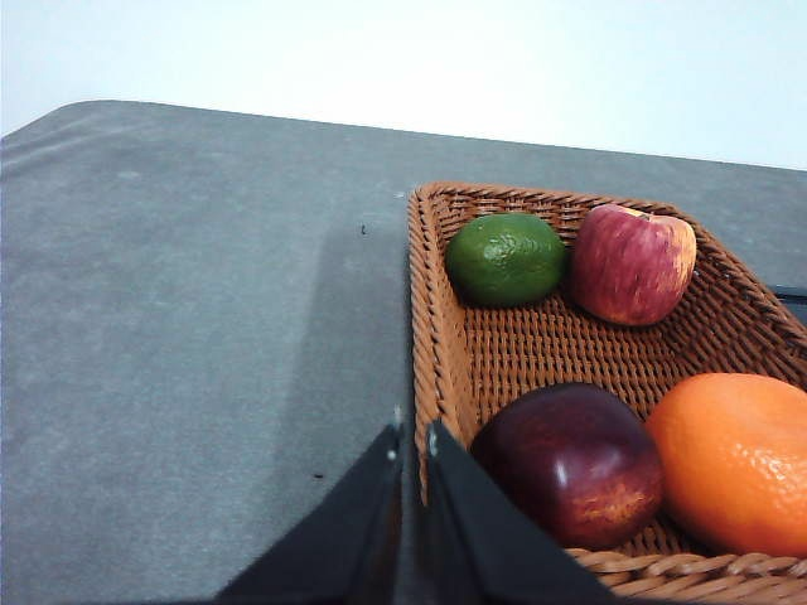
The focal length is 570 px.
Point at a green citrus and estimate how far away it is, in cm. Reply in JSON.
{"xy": [506, 259], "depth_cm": 33.6}
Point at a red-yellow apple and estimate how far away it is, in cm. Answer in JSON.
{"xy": [632, 255], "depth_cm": 32.7}
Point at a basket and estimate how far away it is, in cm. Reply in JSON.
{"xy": [481, 358], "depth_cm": 32.1}
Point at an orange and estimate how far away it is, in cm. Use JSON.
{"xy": [729, 431], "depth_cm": 21.2}
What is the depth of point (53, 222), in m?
0.422
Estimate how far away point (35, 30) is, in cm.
64.4
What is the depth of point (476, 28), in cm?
65.2
